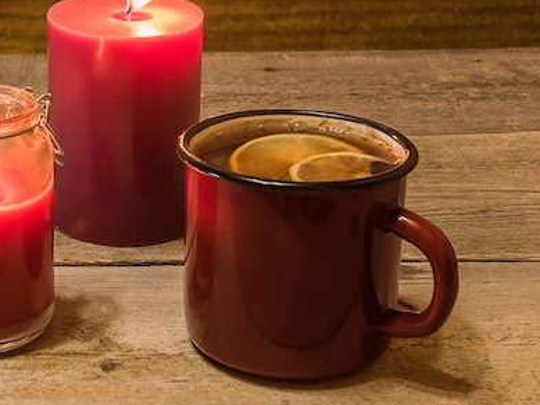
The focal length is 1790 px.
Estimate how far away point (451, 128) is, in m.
0.912
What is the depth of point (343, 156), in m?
0.664
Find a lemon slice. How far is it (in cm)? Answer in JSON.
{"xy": [282, 153], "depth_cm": 66.3}
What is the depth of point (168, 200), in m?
0.763
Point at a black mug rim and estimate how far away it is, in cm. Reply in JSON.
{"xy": [290, 183], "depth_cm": 62.0}
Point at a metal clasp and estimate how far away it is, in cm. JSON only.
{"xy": [46, 125], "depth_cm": 69.0}
